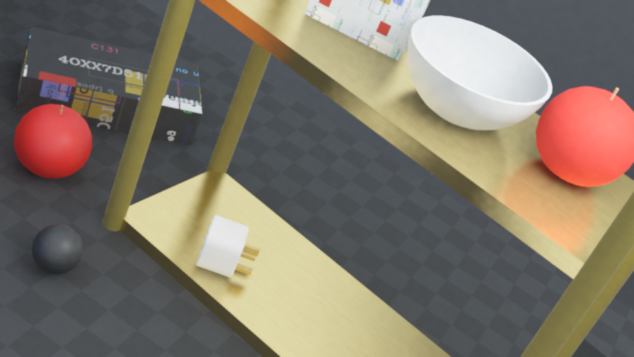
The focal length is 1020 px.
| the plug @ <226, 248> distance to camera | 99.4cm |
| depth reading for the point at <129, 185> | 100.5cm |
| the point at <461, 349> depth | 108.5cm |
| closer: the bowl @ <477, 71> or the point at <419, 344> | the bowl @ <477, 71> |
